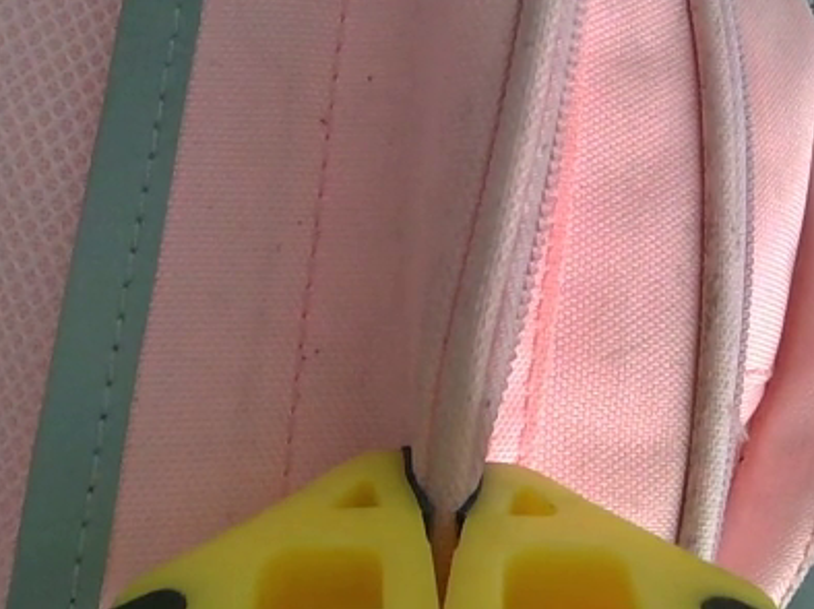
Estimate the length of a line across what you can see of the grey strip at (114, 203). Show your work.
Actual span ≈ 1.1 cm
Endpoints: (85, 198), (165, 213)
Span in the image = √((165 - 85)² + (213 - 198)²) = 81 px
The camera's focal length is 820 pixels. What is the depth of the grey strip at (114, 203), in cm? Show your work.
Depth = focal length × actual span / span in the image = 820 × 1.1 / 81 = 11.1 cm
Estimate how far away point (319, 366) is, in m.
0.110
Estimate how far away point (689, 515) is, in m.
0.120
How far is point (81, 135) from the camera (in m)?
0.114
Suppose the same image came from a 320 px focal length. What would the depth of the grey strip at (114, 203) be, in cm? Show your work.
Depth = focal length × actual span / span in the image = 320 × 1.1 / 81 = 4.3 cm
